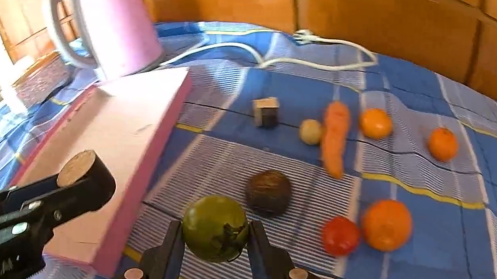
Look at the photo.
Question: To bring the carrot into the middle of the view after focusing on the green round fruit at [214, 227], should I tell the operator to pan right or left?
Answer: right

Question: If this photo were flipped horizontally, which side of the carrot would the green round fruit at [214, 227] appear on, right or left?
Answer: right

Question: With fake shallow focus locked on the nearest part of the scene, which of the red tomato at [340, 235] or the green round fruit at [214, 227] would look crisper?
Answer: the green round fruit

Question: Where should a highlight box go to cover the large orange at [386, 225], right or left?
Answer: right

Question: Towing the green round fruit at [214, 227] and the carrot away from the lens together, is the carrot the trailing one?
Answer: no

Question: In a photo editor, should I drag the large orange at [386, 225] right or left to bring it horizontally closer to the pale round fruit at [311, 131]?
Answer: left

